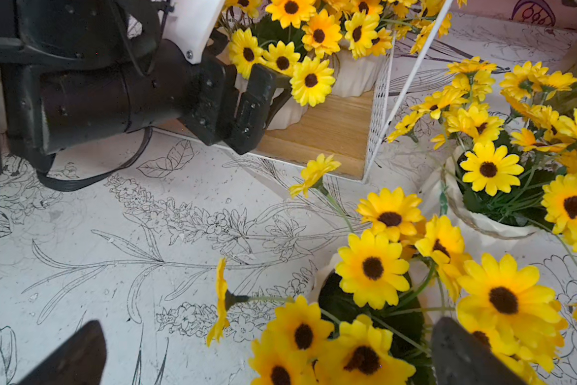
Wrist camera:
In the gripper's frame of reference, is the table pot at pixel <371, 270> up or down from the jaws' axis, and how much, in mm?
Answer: 53 millimetres down
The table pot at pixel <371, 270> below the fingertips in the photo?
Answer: no
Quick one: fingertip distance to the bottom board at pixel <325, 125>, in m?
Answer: 0.328 metres
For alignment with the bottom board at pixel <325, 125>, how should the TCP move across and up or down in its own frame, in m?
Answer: 0.067 metres to the right; 0.069 metres down
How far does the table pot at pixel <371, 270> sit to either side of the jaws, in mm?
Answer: 57 millimetres to the right
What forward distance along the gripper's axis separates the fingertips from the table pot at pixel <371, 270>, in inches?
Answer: 3.1 inches
